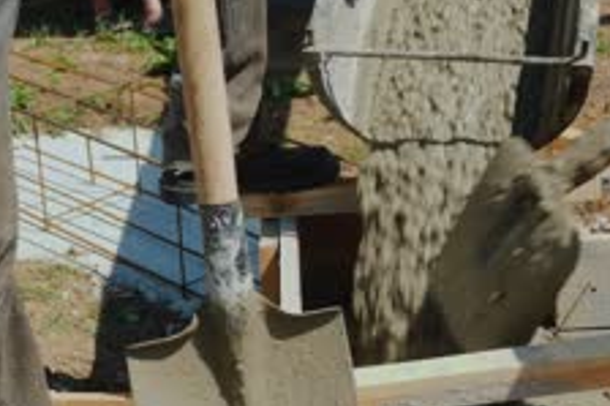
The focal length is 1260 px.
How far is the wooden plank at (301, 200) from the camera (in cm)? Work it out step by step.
Endpoints: (242, 204), (357, 194)
True size ≈ 30.7 cm
Size in pixels = √((357 − 242)² + (204 − 194)²) = 115 px
Distance from the camera = focal length × true size / size in pixels = 1260 × 30.7 / 115 = 336.4 cm
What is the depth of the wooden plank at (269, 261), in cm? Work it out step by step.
Endpoints: (271, 218), (270, 301)
True size ≈ 21.0 cm
Size in pixels = √((271 − 270)² + (301 − 218)²) = 83 px
Distance from the camera = focal length × true size / size in pixels = 1260 × 21.0 / 83 = 318.8 cm
